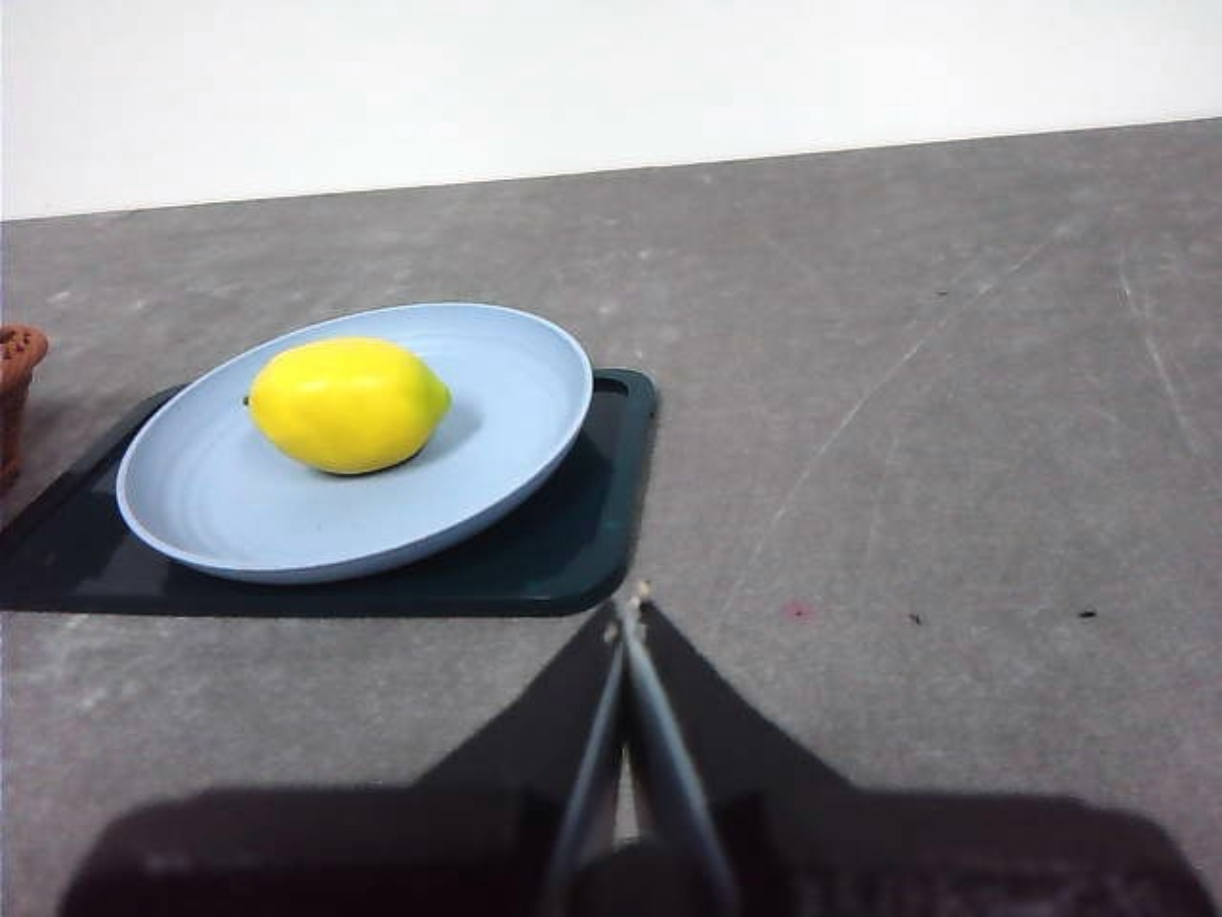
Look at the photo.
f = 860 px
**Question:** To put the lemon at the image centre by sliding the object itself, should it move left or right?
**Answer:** right

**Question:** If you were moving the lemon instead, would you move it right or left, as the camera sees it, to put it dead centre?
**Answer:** right

